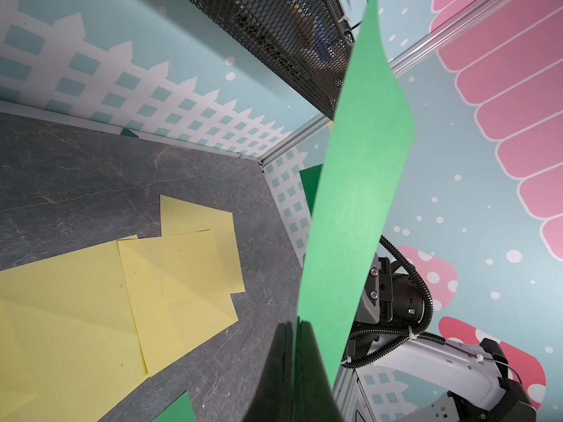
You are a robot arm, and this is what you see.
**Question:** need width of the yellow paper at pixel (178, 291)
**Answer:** Best guess: 177 millimetres.

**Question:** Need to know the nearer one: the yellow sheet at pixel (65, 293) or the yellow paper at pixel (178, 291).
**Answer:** the yellow sheet

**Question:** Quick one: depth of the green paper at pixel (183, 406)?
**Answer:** Looks like 347 millimetres.

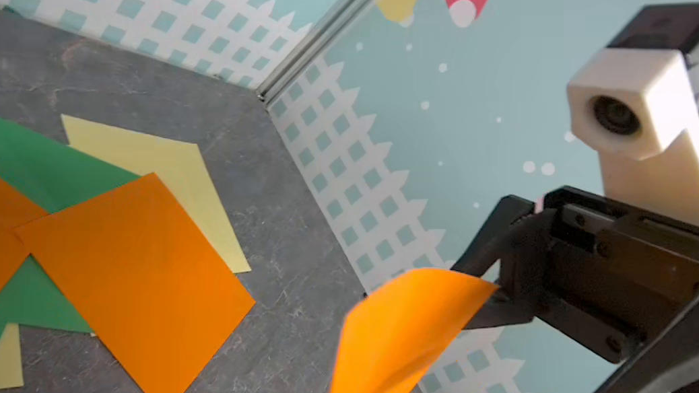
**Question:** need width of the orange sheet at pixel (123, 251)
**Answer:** Best guess: 190 millimetres.

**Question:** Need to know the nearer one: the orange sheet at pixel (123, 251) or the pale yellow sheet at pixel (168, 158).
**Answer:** the orange sheet

